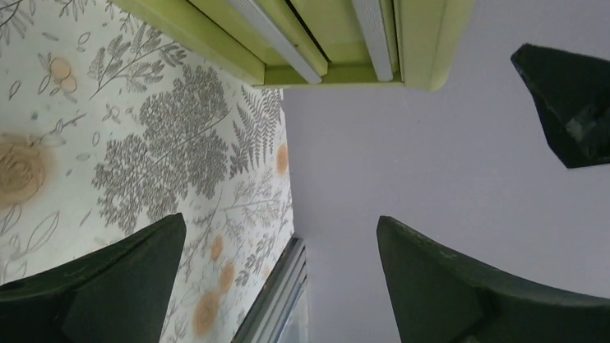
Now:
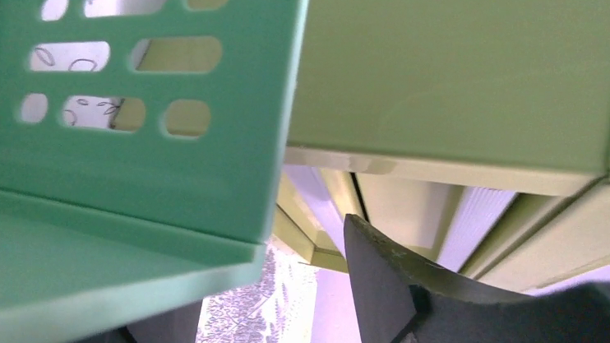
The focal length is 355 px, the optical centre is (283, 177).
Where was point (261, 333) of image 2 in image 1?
[223, 153]
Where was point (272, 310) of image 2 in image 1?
[231, 132]
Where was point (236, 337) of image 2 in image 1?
[190, 152]
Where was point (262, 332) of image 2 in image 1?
[224, 152]
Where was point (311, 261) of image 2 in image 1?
[265, 81]
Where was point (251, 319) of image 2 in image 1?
[205, 137]
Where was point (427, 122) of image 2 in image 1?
out of view
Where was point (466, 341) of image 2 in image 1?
on the gripper
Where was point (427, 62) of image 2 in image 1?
out of view
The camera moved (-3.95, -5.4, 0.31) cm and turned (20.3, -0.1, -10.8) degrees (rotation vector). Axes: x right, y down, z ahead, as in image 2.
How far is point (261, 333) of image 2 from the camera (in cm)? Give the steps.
Same point in image 1: (223, 153)
Lens distortion: small
With the camera's turn undone = (223, 153) rotated by (-20.3, 0.1, 10.8) degrees = (215, 269)
Disparity in y = 269 - 333 = -64 px
Pixels from centre = 269 - 177 = 92 px
Depth = (focal length * move down - pixels from centre * move ahead) / disparity = (355 * (-5.4) - 92 * 0.31) / (-64) = (-1917 - 28.52) / (-64) = -1945.52 / (-64) = 30.4 cm
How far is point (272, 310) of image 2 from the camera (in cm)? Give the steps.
Same point in image 1: (231, 132)
Lens distortion: small
With the camera's turn undone = (231, 132) rotated by (-20.3, 0.1, 10.8) degrees = (228, 249)
Disparity in y = 249 - 310 = -61 px
Pixels from centre = 249 - 177 = 72 px
Depth = (focal length * move down - pixels from centre * move ahead) / disparity = (355 * (-5.4) - 72 * 0.31) / (-61) = (-1917 - 22.32) / (-61) = -1939.32 / (-61) = 31.8 cm
